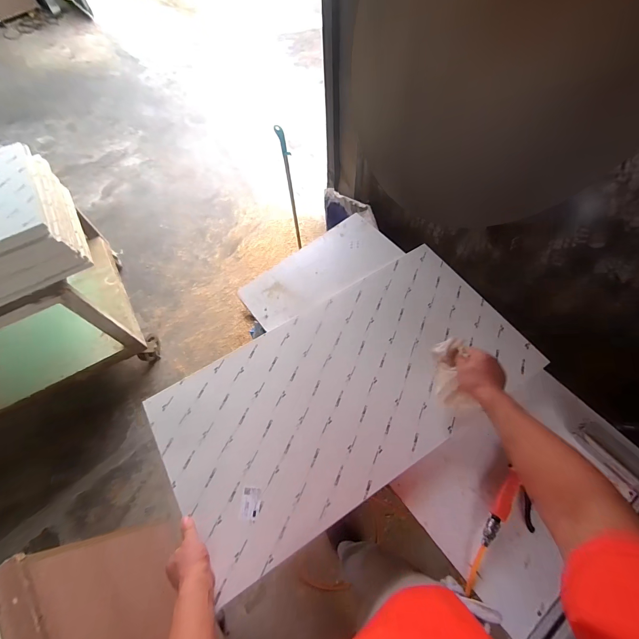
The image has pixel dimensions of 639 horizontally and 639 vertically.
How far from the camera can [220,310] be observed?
5.840 ft

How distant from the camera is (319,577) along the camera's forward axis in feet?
4.099

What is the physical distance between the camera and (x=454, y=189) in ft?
3.349

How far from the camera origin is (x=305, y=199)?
87.09 inches

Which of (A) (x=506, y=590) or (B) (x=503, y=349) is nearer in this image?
(A) (x=506, y=590)

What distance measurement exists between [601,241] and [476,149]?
1.371ft

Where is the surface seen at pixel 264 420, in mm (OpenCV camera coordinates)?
(-130, 237, 711)

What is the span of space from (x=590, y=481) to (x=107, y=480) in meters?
1.792

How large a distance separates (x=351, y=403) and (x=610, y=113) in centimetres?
80.9

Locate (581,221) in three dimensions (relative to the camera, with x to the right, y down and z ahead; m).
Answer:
(0.627, -0.232, 0.746)

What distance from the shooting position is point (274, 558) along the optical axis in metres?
0.591

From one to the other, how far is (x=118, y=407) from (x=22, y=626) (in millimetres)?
1064

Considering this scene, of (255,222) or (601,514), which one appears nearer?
(601,514)

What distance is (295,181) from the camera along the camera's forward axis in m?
2.338

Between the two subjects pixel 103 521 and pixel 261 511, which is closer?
pixel 261 511

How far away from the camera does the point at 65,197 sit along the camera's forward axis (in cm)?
109.4

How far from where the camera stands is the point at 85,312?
3.691 feet

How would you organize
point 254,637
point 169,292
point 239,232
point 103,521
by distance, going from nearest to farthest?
point 254,637
point 103,521
point 169,292
point 239,232

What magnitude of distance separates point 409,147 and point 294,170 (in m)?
1.576

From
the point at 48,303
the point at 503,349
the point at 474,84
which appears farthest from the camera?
the point at 48,303

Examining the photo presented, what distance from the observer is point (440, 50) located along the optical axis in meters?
0.853

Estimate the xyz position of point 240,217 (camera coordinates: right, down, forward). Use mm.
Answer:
(-574, -734, 2226)

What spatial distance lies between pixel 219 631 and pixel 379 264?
60.95 inches
